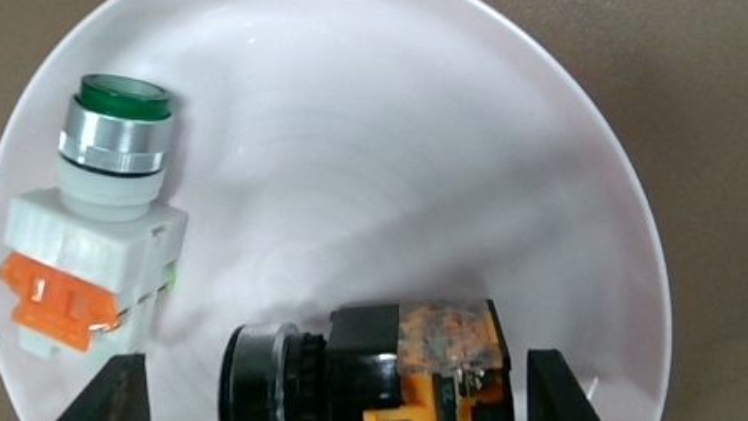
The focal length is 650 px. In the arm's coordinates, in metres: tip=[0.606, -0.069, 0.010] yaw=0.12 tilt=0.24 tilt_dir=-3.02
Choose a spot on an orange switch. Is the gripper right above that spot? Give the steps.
Orange switch: at (368, 390)
Spot straight below the gripper: (337, 363)
Error right in the image ≈ 0.012 m
Error up in the image ≈ 0.002 m
Image right, in the arm's axes = (cos(yaw), sin(yaw)) = (cos(0.12), sin(0.12)) = (0.993, 0.120)
Image up, in the arm's axes = (-sin(yaw), cos(yaw)) = (-0.120, 0.993)
Move = error right · image right + error up · image up = 0.012 · (0.993, 0.120) + 0.002 · (-0.120, 0.993) = (0.012, 0.003) m
New position = tip + move = (0.606, -0.069) + (0.012, 0.003) = (0.618, -0.066) m
Distance to move = √(0.012² + 0.003²) = 0.012 m
Lined up (within 0.02 m)? 0.012 < 0.02, so yes
